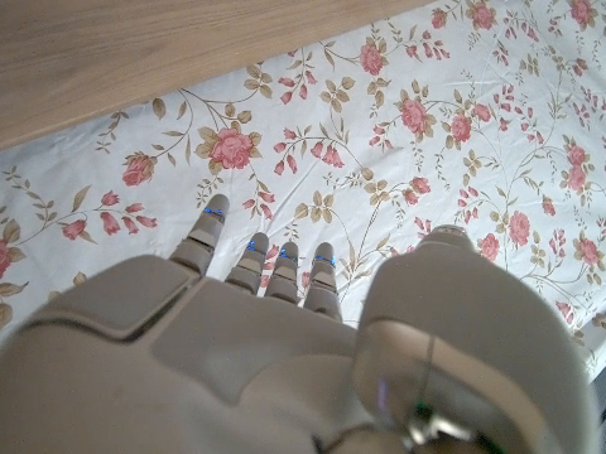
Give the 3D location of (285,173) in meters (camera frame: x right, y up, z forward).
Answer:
(-0.027, 0.076, 0.434)

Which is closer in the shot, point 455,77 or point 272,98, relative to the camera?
point 272,98

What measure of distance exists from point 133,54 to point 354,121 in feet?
1.062

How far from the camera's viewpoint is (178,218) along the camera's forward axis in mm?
380

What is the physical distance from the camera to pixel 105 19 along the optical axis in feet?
0.740

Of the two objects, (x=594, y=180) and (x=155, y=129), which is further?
(x=594, y=180)

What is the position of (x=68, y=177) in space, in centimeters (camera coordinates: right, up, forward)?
(-28.8, 5.6, 33.9)

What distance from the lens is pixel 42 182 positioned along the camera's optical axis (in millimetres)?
329

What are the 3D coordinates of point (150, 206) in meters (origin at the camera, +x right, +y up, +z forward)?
(-0.203, 0.025, 0.368)

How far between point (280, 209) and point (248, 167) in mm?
76

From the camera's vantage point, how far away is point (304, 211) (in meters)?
0.442

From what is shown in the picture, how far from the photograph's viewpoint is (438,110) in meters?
0.541

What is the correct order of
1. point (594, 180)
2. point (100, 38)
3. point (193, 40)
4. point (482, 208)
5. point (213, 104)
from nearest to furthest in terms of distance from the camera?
point (100, 38)
point (193, 40)
point (213, 104)
point (482, 208)
point (594, 180)

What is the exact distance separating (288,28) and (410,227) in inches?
13.63

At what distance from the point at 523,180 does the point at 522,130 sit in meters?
0.101

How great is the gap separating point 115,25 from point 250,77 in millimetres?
208

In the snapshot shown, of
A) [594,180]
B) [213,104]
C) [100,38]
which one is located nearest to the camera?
[100,38]

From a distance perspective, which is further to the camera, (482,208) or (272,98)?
(482,208)

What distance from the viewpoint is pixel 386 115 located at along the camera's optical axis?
50.2cm

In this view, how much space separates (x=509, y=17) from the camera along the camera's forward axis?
646mm

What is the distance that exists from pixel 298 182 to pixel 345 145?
0.102 metres

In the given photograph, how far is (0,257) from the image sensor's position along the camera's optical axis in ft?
1.022

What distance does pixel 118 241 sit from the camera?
0.354 m
